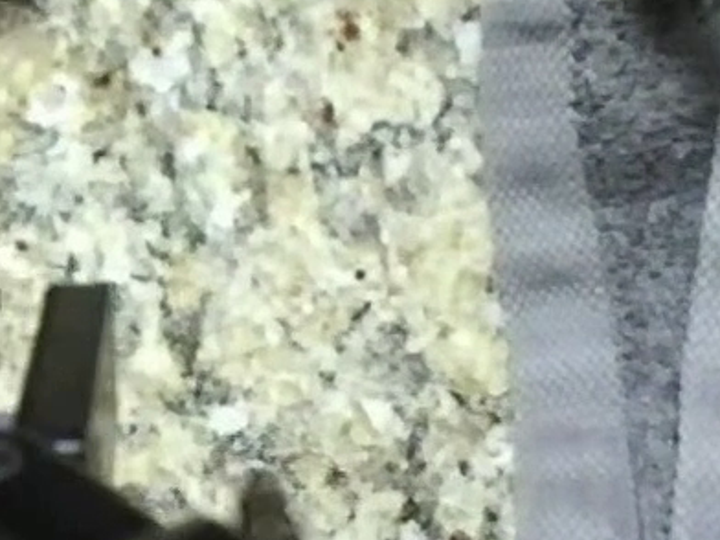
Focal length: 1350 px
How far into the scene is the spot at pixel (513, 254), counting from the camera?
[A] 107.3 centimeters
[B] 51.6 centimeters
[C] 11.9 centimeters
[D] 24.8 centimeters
D
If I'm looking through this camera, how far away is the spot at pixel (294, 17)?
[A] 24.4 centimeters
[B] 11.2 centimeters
A
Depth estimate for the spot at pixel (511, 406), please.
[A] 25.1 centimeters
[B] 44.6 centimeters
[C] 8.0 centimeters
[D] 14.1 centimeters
A
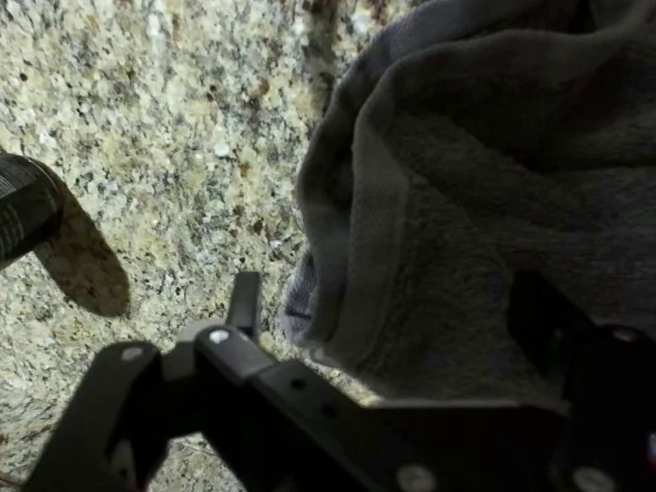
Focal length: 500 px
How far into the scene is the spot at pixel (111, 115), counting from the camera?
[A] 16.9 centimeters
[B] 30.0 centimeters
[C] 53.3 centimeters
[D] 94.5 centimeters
B
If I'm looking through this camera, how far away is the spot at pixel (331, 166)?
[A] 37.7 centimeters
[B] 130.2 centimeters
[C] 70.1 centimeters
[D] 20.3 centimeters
D
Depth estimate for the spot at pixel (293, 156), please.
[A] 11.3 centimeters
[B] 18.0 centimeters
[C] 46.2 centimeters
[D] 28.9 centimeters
D
